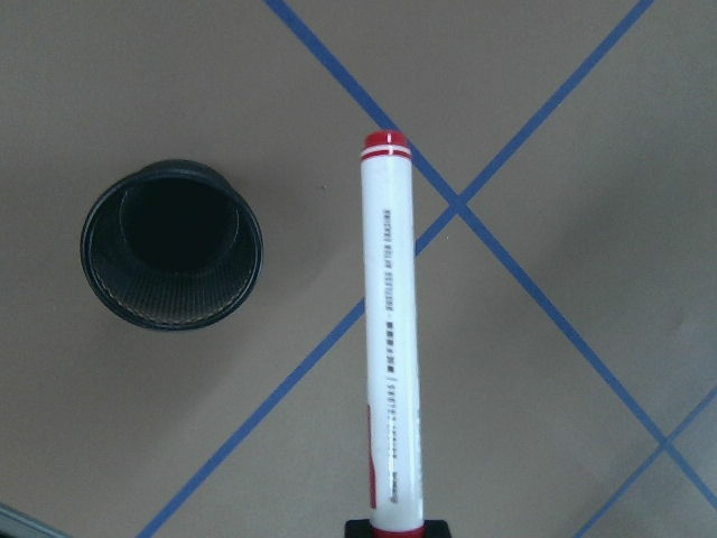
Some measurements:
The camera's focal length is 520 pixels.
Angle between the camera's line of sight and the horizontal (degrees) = 66°
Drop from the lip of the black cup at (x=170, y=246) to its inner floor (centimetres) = 9.8 cm
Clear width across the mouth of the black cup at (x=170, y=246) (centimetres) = 8.4 cm
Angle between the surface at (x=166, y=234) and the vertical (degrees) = 87°
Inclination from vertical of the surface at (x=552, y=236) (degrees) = 90°
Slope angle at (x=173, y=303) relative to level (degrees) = 90°
